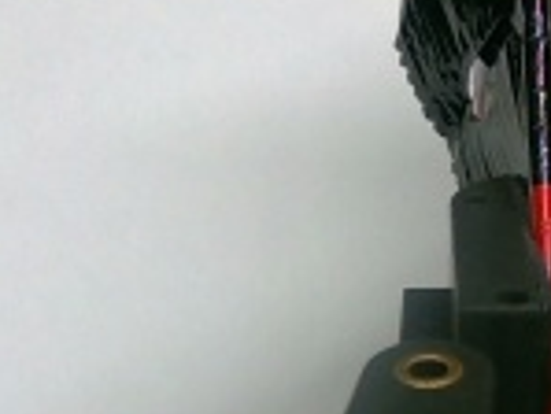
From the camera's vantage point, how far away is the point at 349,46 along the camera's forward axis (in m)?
0.251

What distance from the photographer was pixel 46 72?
24.9cm

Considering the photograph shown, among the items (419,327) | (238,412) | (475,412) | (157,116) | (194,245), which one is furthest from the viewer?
(157,116)

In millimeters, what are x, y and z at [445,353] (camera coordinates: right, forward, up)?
(17, 77, -14)

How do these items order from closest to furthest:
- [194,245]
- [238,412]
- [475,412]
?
1. [475,412]
2. [238,412]
3. [194,245]

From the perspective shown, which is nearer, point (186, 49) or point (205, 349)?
point (205, 349)

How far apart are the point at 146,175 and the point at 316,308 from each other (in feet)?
0.197

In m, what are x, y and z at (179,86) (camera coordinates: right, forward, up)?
(-0.025, 0.243, 0.033)

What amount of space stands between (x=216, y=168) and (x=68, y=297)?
50mm

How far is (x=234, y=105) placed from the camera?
0.777 ft

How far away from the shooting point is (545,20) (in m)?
0.111

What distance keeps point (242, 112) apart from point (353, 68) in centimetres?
3.6

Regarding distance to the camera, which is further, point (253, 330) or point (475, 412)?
point (253, 330)

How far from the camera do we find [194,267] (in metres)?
0.201

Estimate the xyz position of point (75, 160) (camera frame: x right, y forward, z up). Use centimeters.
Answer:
(-4.9, 22.6, 1.1)

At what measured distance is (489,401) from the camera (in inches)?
2.71

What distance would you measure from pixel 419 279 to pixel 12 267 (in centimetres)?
9.4

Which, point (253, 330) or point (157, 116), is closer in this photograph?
point (253, 330)

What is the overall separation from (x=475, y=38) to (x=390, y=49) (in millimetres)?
119

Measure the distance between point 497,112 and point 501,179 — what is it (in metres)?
0.013

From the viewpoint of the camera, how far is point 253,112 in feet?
0.771

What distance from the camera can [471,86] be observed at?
0.138m

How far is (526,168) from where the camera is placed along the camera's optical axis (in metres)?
0.111
